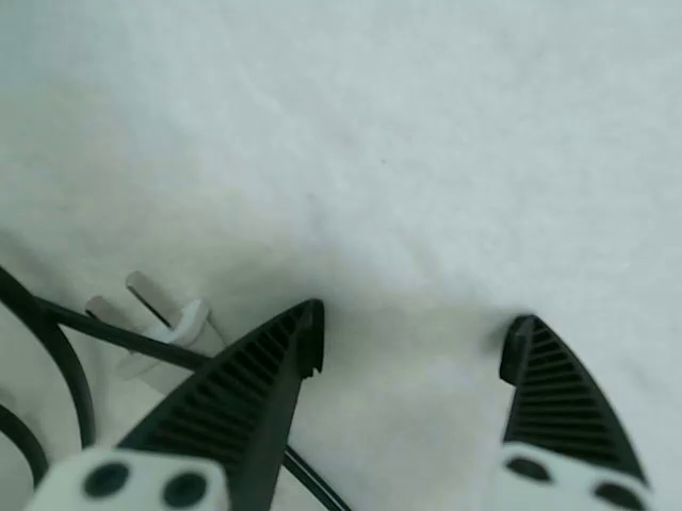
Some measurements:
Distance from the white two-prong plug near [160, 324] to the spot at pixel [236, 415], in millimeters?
69 millimeters.

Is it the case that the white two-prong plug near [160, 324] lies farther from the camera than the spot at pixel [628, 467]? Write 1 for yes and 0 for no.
1

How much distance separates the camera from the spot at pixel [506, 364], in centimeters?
12.5 centimeters.

